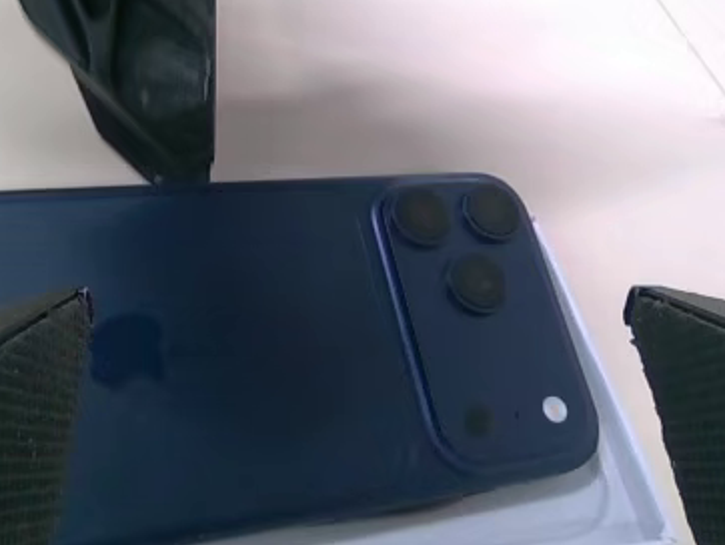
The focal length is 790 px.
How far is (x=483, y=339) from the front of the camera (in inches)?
7.07

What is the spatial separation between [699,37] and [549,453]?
20.4 cm

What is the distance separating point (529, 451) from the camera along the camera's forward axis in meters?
0.168

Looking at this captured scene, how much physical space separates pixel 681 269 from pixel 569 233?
3.2cm

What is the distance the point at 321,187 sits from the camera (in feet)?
0.605

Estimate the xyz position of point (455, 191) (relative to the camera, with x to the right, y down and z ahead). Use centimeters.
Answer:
(2.3, -2.0, 19.7)

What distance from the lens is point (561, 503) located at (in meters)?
0.166

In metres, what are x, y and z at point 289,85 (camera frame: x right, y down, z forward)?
(-0.022, -0.055, 0.230)

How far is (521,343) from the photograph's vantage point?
18.2cm

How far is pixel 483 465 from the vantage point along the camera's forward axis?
6.44 inches

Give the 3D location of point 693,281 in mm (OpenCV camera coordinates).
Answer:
(88, 2, 218)

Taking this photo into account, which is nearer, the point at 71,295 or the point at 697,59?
the point at 71,295

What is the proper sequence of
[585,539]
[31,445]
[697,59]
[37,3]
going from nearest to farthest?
1. [31,445]
2. [37,3]
3. [585,539]
4. [697,59]

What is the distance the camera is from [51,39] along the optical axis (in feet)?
0.394

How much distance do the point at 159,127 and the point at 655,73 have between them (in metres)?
0.205

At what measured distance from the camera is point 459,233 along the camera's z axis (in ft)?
0.628

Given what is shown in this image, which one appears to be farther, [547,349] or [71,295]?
[547,349]

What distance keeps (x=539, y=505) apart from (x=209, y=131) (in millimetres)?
100

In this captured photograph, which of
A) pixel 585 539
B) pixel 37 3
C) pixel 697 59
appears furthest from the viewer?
pixel 697 59

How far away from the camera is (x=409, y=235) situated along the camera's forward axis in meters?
0.184

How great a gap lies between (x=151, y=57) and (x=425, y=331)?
84 mm

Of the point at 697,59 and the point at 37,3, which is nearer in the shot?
the point at 37,3
